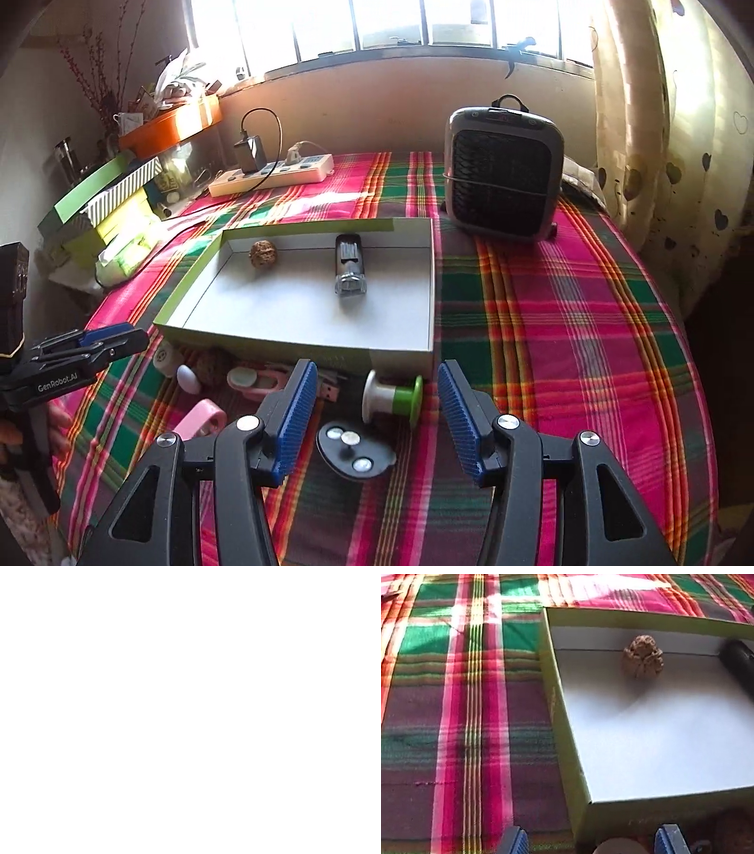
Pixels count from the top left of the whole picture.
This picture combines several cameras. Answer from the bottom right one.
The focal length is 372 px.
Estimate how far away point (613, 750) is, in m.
0.204
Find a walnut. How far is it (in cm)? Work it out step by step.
Pixel: (642, 656)
Edges: (622, 656), (662, 656)
Size in pixels = 662 − 622 = 40 px
True size ≈ 2.6 cm
Distance = focal length × true size ÷ size in pixels = 372 × 2.6 ÷ 40 = 24.2 cm
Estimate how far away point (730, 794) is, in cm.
15.8
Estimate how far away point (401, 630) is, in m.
0.246
